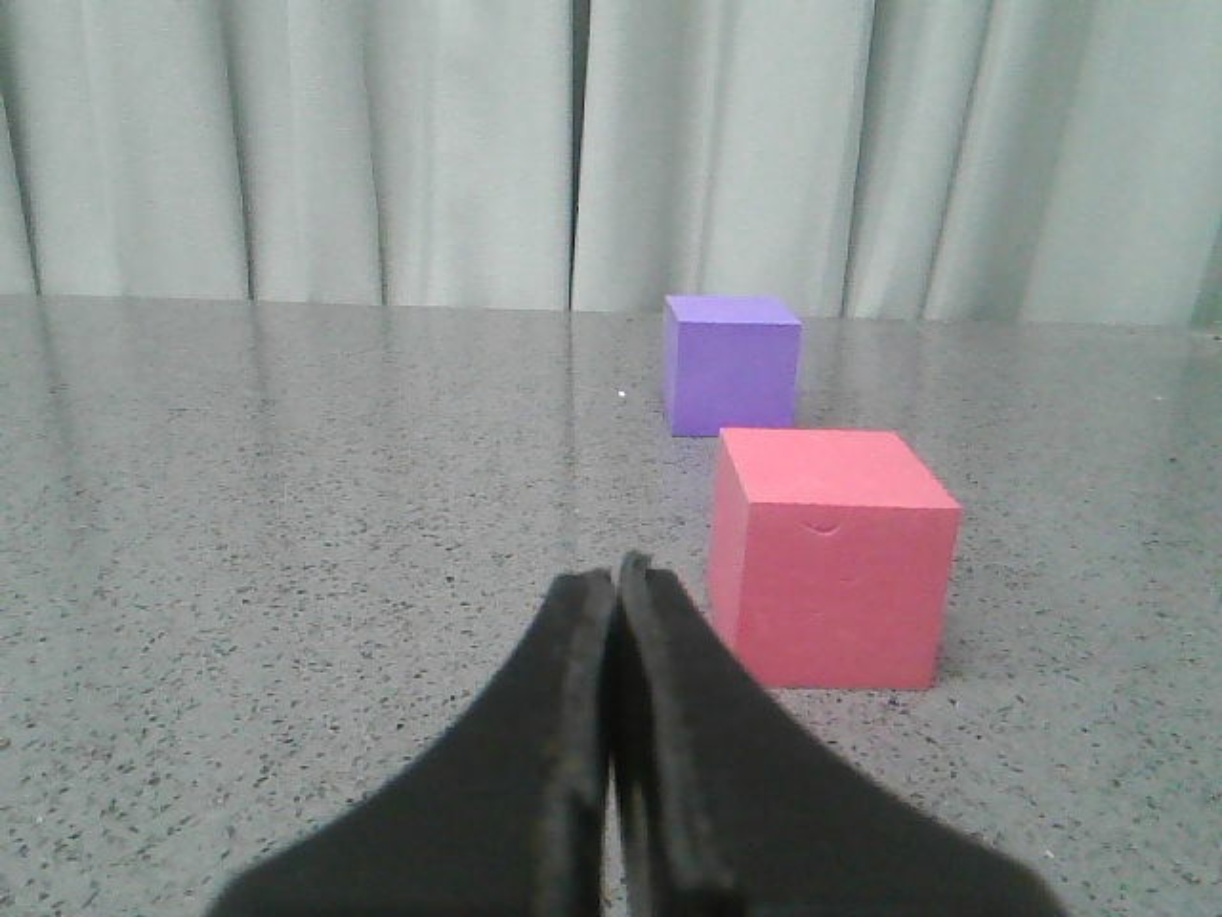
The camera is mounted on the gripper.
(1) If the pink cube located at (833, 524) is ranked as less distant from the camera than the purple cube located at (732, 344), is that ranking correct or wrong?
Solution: Correct
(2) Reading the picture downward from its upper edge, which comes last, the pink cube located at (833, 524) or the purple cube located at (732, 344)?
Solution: The pink cube
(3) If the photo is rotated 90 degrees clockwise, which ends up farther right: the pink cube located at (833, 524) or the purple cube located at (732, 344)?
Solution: The purple cube
